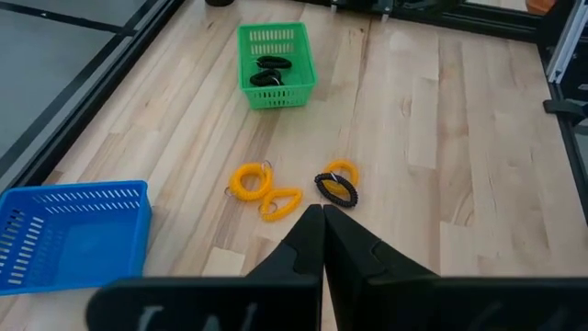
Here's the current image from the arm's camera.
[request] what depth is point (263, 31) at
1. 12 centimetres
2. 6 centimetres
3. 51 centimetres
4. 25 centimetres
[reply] 3
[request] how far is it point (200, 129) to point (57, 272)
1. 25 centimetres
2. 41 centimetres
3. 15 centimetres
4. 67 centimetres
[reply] 1
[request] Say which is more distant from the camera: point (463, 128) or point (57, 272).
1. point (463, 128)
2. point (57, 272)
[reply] 1
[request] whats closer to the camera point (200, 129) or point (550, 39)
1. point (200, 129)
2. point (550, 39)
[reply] 1
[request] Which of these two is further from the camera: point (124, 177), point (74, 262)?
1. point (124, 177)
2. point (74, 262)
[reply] 1
